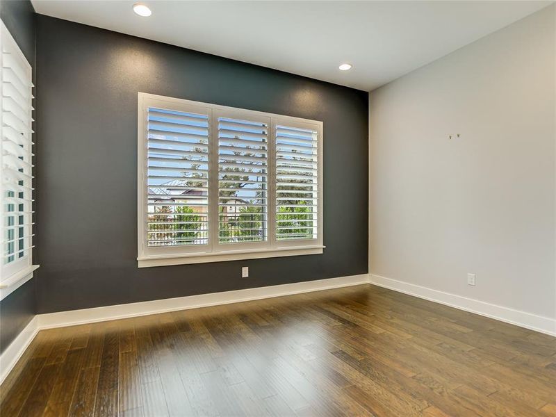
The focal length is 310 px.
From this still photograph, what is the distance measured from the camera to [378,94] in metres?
4.60

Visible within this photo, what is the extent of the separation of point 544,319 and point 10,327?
436cm

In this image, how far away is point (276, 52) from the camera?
3.56m

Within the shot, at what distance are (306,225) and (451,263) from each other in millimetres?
1790

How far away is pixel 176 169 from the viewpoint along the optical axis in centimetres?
336

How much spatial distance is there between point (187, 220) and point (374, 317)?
2.24 metres

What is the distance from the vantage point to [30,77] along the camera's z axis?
8.85ft

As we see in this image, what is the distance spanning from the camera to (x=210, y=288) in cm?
359

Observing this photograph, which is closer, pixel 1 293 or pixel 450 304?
pixel 1 293

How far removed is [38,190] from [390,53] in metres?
3.90

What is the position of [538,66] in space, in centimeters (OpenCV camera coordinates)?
(241, -131, 287)

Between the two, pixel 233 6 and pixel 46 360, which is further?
pixel 233 6

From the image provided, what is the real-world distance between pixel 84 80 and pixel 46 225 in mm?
1434

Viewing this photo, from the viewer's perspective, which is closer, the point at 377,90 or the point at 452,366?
the point at 452,366

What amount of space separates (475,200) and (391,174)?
1222 mm

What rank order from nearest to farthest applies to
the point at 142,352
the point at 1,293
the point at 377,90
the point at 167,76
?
1. the point at 1,293
2. the point at 142,352
3. the point at 167,76
4. the point at 377,90

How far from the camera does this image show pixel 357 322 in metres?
3.07

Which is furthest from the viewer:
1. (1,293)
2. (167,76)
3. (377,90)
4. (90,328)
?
(377,90)

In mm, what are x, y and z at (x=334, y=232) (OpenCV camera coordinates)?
(815, 345, 4477)

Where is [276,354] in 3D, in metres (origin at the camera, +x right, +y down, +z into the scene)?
(-0.01, 1.12, 2.39)

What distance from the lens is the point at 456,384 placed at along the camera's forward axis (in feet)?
6.47

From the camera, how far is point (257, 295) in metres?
3.86

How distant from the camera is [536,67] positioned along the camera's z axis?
2.88 meters
